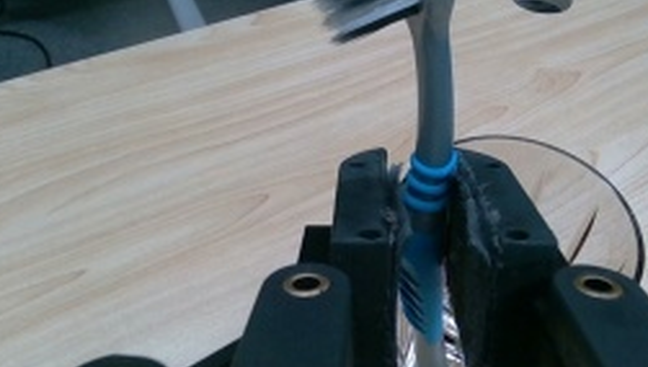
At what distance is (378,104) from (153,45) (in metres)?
0.173

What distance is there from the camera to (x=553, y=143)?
333 millimetres

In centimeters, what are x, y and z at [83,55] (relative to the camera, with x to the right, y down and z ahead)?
(-63.9, -34.3, 153.3)

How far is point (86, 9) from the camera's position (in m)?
1.685

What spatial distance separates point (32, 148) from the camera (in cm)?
34.5

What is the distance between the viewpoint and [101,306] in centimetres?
27.5

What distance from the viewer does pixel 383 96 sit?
368 millimetres

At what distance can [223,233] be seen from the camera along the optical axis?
299 mm

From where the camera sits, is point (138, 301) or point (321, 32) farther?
point (321, 32)

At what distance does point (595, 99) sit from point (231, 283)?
26.1 cm

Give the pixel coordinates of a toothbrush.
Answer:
(429,89)

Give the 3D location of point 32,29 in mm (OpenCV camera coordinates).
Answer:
(-816, -433, 1616)

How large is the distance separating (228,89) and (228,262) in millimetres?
137

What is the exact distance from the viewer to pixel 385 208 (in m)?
0.089

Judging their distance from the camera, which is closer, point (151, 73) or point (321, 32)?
point (151, 73)

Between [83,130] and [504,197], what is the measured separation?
0.322 m

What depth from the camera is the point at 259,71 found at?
0.389 m
